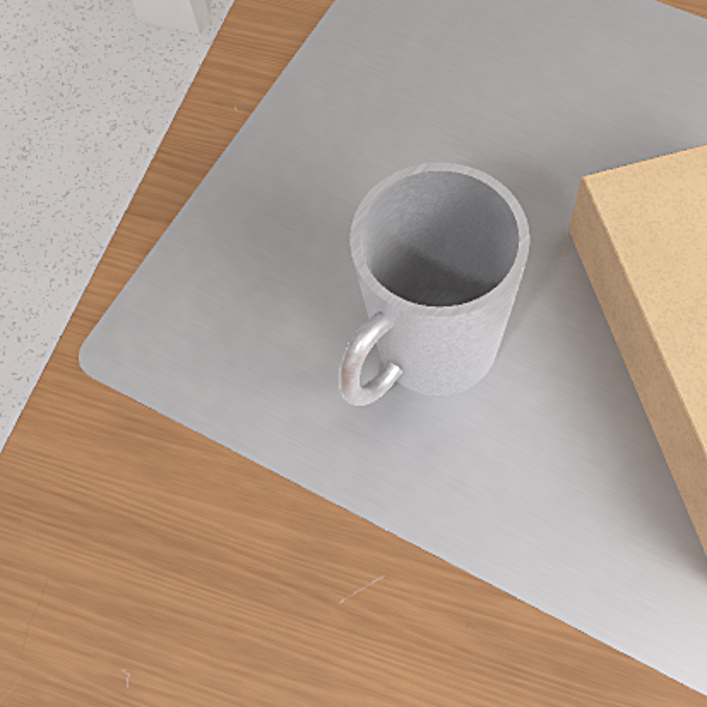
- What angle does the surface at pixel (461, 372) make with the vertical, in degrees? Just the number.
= 4
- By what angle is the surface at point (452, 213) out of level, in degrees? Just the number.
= 87
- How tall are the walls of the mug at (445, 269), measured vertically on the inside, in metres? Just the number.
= 0.104
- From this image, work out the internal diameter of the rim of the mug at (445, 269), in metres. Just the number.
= 0.072
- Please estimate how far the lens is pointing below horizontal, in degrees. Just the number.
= 65
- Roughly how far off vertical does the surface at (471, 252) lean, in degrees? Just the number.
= 4
